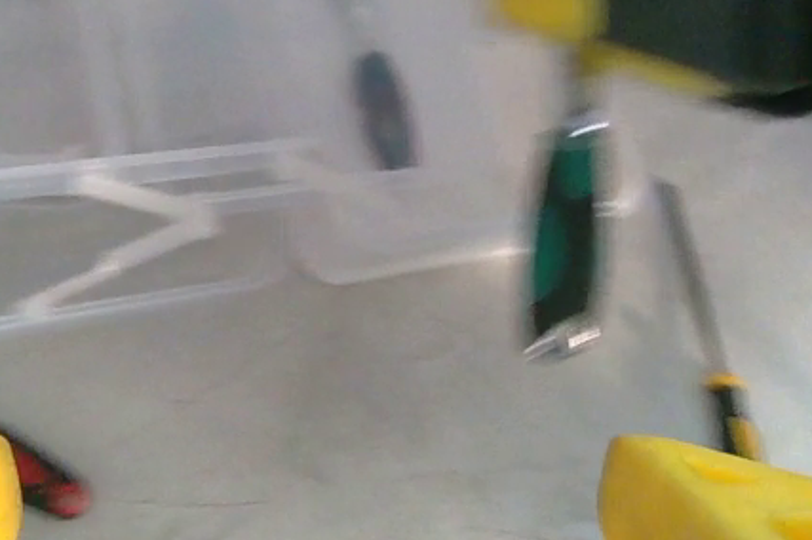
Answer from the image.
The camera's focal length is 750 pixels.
<question>To correct an aim that landed on the orange-black screwdriver located at 725,388 when the red-black handle located at 54,489 was the target, which way in the image should it move, right or left?</question>
<answer>left</answer>
<question>Suppose a robot must pull the red-black handle located at 54,489, not push it, so it lines up with the image centre. Which side of the red-black handle located at 54,489 should the gripper hold, left or right?</question>
<answer>right</answer>
<question>In a right-to-left scan of the image, is the orange-black screwdriver located at 725,388 met after or before the midpoint?</question>
<answer>before</answer>
